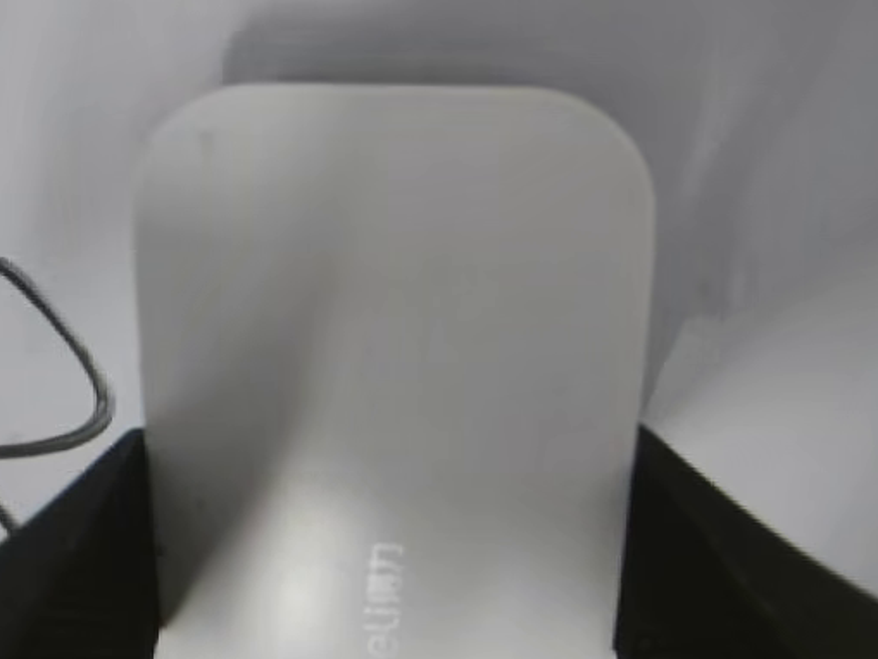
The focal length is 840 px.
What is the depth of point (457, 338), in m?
0.10
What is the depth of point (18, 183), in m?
0.13
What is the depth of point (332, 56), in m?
0.12
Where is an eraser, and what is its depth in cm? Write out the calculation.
Location: (390, 318)
Edge pixels: (145, 414), (635, 414)
Span in pixels = 635 - 145 = 490 px
Actual span ≈ 6.0 cm
Depth = focal length · actual span / span in pixels = 840 · 6.0 / 490 = 10.3 cm
